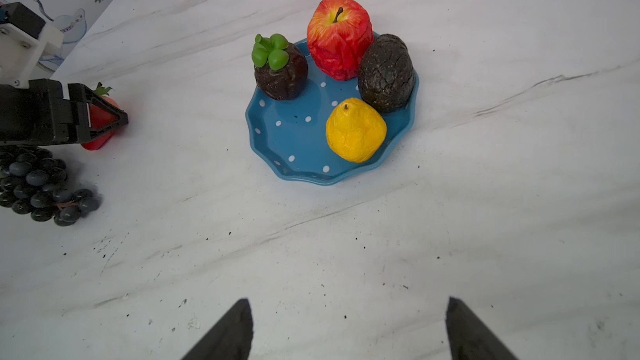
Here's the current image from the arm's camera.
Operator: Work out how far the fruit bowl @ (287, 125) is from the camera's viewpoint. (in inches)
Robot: 12.3
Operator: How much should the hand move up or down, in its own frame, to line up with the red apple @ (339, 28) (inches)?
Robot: up by 3.4
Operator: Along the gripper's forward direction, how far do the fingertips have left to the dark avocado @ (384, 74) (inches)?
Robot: 7.5
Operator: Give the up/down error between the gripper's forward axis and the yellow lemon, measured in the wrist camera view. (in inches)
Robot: up by 0.7
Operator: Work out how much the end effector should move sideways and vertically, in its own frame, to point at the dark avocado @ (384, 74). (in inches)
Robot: right by 1.2 and up by 2.0
